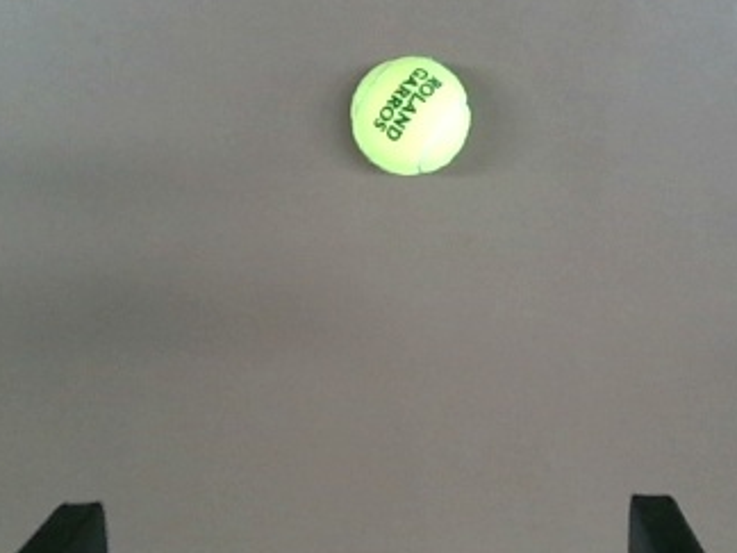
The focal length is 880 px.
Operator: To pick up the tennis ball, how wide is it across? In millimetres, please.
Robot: Approximately 69 mm.
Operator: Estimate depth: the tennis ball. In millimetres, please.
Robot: Roughly 484 mm.
